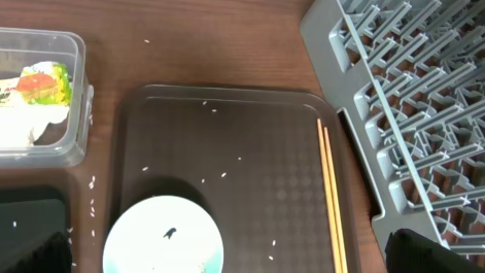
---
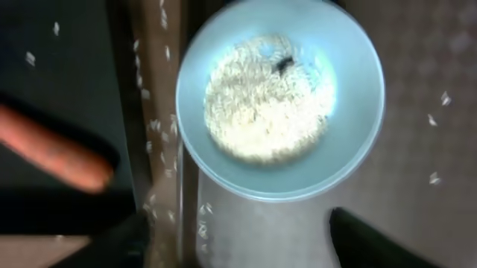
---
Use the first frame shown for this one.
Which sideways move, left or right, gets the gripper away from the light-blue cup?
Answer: right
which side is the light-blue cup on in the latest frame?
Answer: right
